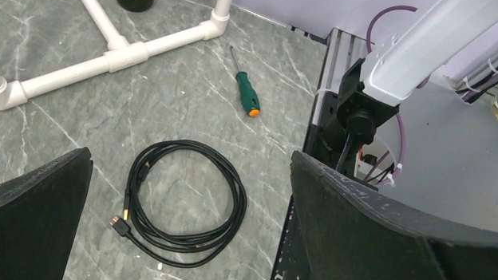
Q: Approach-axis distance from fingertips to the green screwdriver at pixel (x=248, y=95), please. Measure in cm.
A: 29.9 cm
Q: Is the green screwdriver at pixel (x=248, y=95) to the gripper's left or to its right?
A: Right
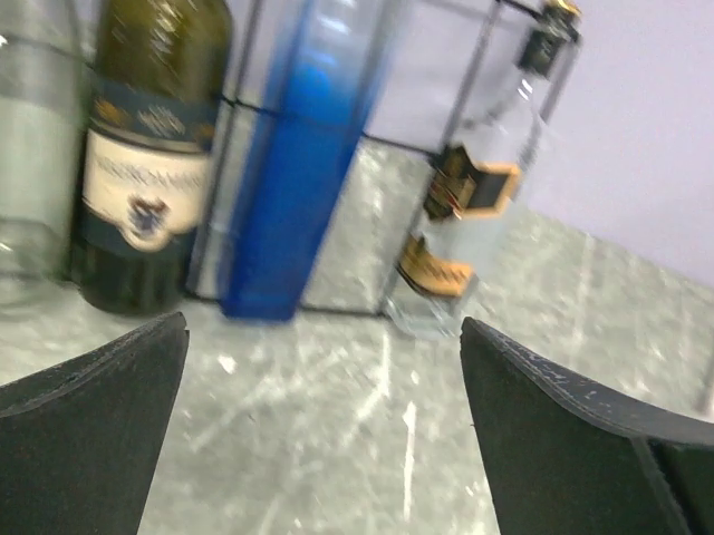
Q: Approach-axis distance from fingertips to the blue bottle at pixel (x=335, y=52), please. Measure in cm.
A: 21.4 cm
